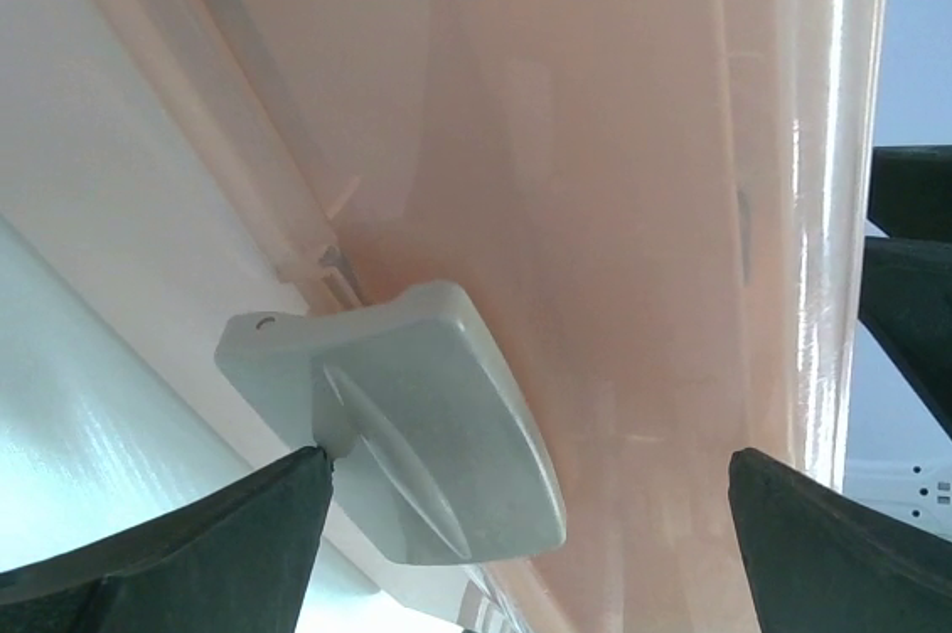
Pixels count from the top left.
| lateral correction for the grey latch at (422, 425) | 2.0 cm left. |
